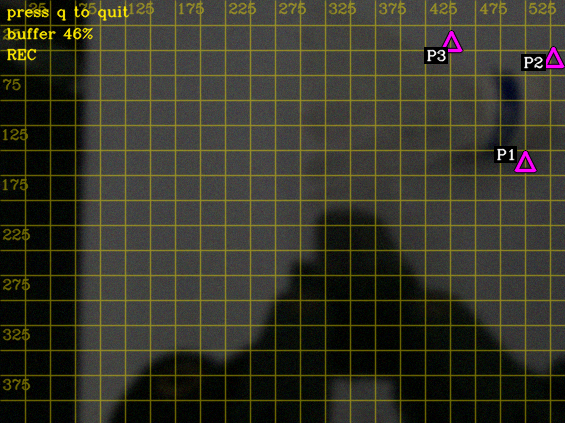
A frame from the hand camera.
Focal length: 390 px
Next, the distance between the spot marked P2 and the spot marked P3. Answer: ~4 cm
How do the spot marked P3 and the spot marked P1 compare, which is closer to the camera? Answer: the spot marked P1
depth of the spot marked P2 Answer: ~13 cm
